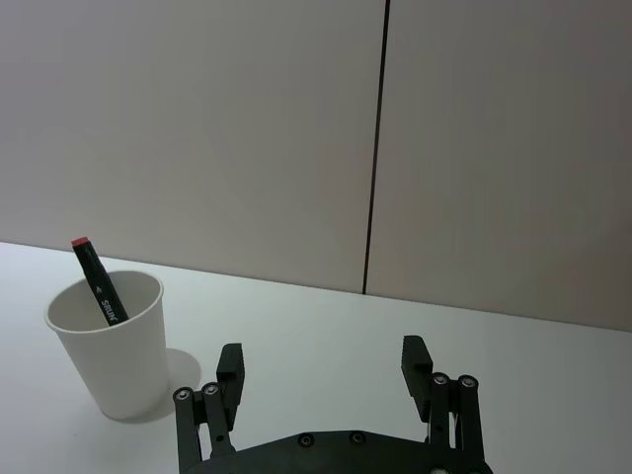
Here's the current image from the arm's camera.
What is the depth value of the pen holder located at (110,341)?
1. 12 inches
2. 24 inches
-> 1
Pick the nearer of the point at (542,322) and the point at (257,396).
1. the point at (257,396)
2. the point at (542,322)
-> 1
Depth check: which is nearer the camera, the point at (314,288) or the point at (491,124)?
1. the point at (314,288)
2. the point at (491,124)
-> 2
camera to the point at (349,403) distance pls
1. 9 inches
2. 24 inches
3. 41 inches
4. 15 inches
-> 4
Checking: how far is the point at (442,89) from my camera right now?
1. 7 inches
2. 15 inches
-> 2
